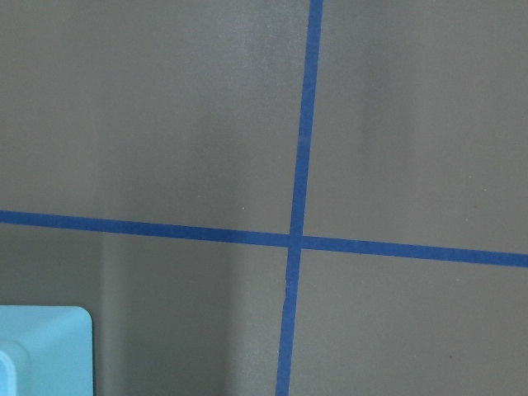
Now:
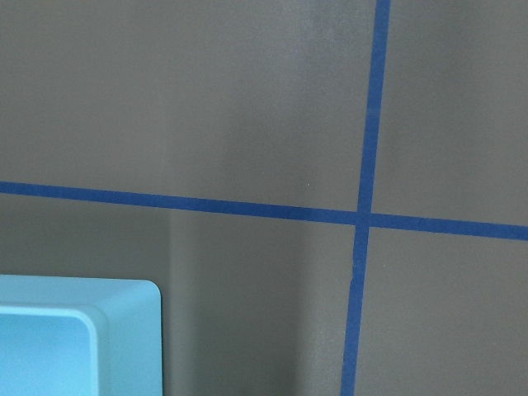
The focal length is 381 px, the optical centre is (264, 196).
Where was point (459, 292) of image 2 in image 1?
[383, 309]
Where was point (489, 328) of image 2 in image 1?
[410, 342]
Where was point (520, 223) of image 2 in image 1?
[436, 244]
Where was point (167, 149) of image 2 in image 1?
[100, 171]
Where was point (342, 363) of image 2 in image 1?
[276, 381]
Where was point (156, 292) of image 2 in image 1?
[86, 319]
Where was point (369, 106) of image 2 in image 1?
[300, 134]
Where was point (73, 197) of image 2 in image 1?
out of view
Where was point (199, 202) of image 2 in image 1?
[133, 225]
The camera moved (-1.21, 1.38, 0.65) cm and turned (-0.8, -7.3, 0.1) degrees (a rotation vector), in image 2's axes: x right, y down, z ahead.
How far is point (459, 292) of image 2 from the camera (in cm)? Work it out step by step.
Match in image 1: (383, 309)
Lens distortion: small
With the camera's turn undone = (383, 309) rotated by (0.8, 7.3, -0.1) degrees = (438, 308)
Disparity in x = 438 − 459 = -21 px
Pixels from centre = 438 − 264 = 174 px
Depth = (focal length × move right − pixels from centre × move ahead) / disparity = (381 × (-1.21) − 174 × 0.65) / (-21) = (-461.01 − 113.1) / (-21) = -574.11 / (-21) = 27.3 cm
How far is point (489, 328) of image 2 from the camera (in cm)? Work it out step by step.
Match in image 1: (410, 342)
Lens distortion: small
With the camera's turn undone = (410, 342) rotated by (0.8, 7.3, -0.1) degrees = (468, 344)
Disparity in x = 468 − 489 = -21 px
Pixels from centre = 468 − 264 = 204 px
Depth = (focal length × move right − pixels from centre × move ahead) / disparity = (381 × (-1.21) − 204 × 0.65) / (-21) = (-461.01 − 132.6) / (-21) = -593.61 / (-21) = 28.3 cm
